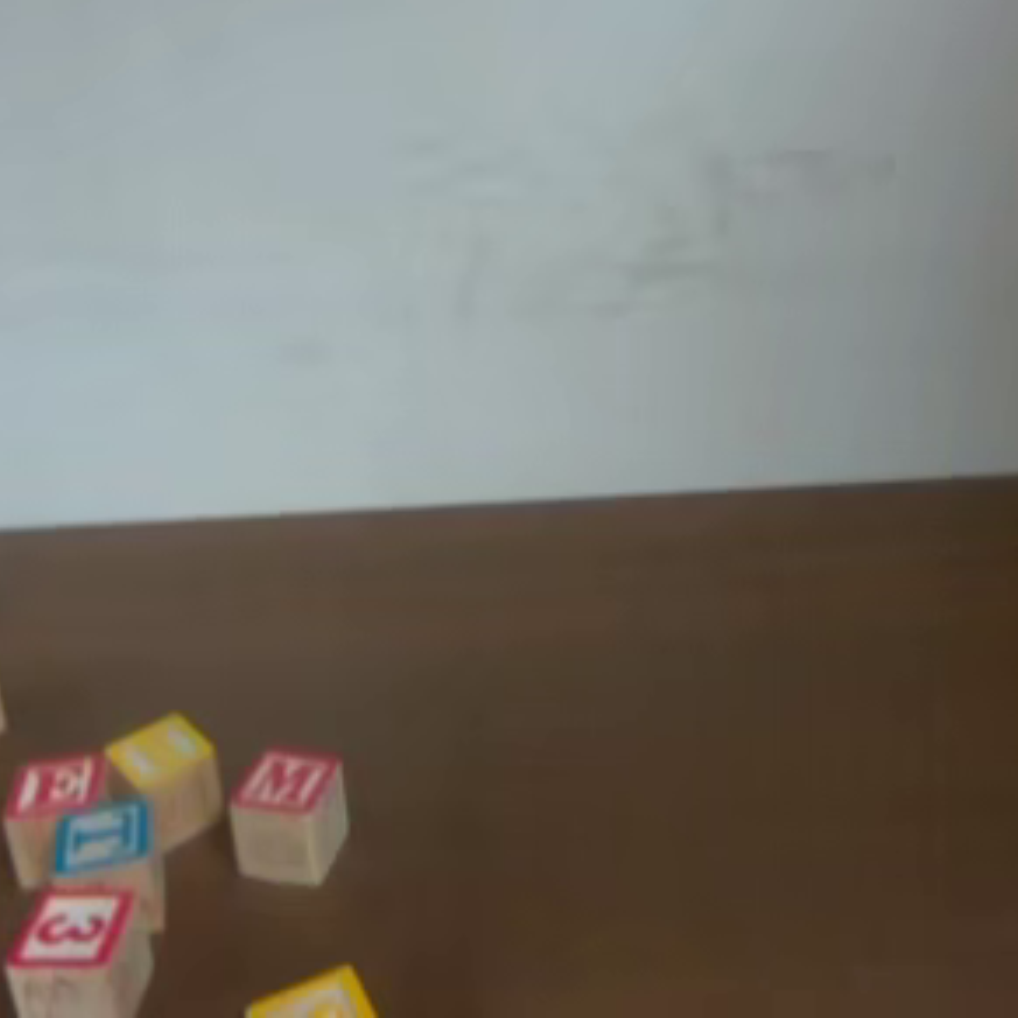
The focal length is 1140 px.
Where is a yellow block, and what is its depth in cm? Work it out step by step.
Location: (159, 750)
Edges: (123, 771), (198, 734)
Apparent size = √((198 - 123)² + (771 - 734)²) = 84 px
True size ≈ 2.8 cm
Distance from the camera = focal length × true size / apparent size = 1140 × 2.8 / 84 = 38.0 cm
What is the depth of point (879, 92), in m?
0.58
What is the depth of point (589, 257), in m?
0.61
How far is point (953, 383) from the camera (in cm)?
63.7
